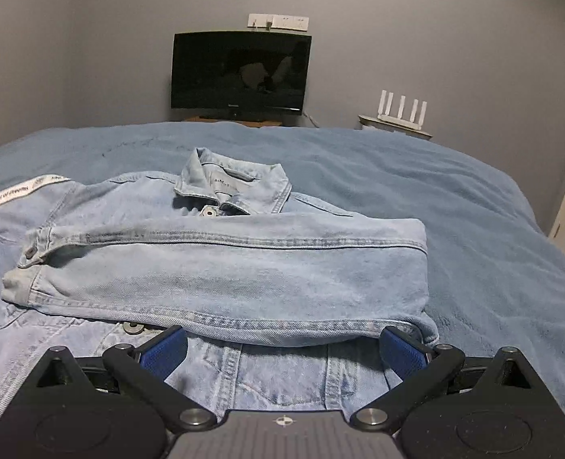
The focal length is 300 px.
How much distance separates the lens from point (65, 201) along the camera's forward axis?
360 millimetres

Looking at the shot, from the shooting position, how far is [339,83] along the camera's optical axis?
1613 mm

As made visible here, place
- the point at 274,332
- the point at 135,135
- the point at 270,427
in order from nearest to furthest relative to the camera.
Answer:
the point at 270,427, the point at 274,332, the point at 135,135

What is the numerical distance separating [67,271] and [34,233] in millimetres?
108

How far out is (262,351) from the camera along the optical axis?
0.229 meters

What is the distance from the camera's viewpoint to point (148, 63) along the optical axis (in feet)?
5.281

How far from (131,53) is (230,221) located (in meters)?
1.987

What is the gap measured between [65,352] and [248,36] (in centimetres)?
178.8

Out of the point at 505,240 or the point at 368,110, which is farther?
the point at 368,110

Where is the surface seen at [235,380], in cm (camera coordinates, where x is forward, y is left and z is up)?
(19.1, 3.4, -10.8)

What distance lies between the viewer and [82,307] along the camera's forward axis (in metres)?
0.221

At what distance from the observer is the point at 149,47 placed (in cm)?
156.4

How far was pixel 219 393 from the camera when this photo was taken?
17.1cm

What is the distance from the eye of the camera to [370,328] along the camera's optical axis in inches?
8.42

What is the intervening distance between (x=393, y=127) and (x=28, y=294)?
1795 mm

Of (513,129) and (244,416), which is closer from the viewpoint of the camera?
(244,416)

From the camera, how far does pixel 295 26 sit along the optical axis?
1.496 meters

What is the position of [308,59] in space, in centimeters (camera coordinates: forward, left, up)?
(156.9, -16.3, 103.6)

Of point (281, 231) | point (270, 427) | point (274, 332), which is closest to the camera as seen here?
point (270, 427)

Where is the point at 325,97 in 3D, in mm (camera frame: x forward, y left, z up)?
(1655, -260, 809)

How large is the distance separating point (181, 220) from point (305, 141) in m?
0.520

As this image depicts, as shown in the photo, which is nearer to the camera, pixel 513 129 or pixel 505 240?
pixel 505 240

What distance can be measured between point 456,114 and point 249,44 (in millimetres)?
1353
